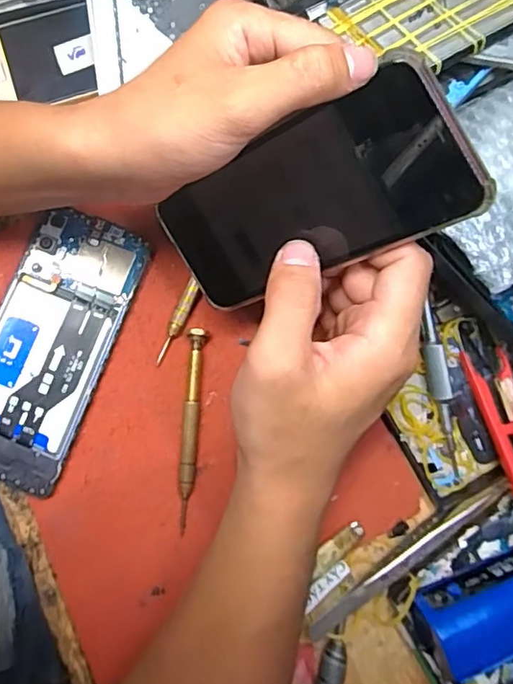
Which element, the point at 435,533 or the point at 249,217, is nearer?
the point at 249,217

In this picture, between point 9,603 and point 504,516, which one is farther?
point 9,603

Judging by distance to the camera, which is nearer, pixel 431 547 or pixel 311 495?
pixel 311 495

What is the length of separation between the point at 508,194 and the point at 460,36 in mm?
92

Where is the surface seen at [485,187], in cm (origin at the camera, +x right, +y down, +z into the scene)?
(9.1, -6.6, 22.6)

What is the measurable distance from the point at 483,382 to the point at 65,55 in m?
0.34

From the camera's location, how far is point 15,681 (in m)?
0.48

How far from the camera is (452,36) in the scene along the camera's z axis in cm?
29.0

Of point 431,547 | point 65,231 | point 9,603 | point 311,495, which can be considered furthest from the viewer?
point 9,603

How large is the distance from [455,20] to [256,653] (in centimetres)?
33.2

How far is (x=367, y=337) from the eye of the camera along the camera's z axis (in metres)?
0.25

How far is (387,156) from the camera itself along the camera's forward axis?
0.23 metres

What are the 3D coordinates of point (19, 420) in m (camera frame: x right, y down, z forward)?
(-0.137, 0.042, 0.306)

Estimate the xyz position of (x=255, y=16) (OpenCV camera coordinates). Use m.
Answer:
(0.000, -0.139, 0.206)

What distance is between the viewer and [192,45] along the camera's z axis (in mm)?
201

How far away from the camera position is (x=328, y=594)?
13.51 inches

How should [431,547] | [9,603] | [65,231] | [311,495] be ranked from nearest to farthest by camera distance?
[311,495] < [65,231] < [431,547] < [9,603]

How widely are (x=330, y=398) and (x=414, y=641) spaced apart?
0.16 m

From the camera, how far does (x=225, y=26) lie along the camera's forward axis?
0.20 meters

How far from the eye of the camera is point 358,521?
343 mm

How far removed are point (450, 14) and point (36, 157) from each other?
24.5 centimetres

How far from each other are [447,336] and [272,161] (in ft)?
0.57

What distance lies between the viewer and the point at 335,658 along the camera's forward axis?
1.103 feet
